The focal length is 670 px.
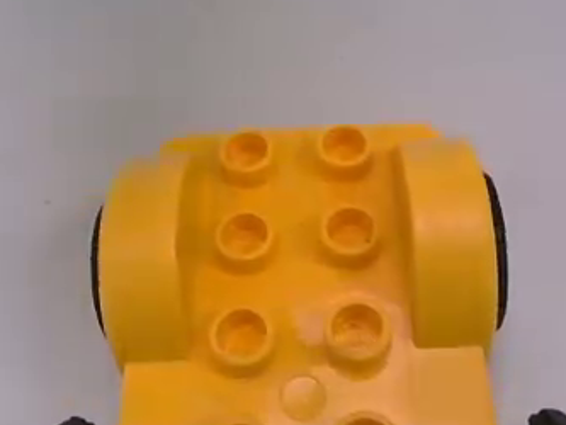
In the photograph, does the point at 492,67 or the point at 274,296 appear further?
the point at 492,67

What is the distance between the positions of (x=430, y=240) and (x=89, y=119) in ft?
0.323

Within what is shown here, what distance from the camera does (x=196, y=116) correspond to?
15.2 centimetres

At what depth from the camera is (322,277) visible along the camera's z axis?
3.82 inches

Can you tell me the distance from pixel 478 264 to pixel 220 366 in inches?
1.48

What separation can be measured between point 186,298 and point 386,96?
0.075 meters

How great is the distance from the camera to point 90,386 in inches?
4.80

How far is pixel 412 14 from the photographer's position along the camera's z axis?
15.8 cm

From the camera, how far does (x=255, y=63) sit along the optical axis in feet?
0.518

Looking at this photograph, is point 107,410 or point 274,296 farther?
point 107,410

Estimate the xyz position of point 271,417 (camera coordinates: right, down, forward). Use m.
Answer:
(-0.002, 0.027, 0.088)

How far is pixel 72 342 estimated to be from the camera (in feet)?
0.419

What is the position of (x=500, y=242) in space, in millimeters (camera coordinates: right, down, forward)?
(32, 4, 96)

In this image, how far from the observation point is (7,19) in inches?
7.21

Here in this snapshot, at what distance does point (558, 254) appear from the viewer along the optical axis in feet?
0.392

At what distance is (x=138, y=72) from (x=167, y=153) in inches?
2.52

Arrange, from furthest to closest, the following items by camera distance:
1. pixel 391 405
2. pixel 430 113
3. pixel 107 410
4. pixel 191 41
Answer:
1. pixel 191 41
2. pixel 430 113
3. pixel 107 410
4. pixel 391 405

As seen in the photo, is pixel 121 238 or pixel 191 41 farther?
pixel 191 41

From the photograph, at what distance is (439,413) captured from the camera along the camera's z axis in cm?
8.6

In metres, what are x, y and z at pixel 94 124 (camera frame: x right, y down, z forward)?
(-0.044, -0.020, 0.157)

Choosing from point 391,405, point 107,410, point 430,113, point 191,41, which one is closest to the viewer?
point 391,405

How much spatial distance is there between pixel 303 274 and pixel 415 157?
0.078ft

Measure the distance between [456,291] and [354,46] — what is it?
3.29 inches
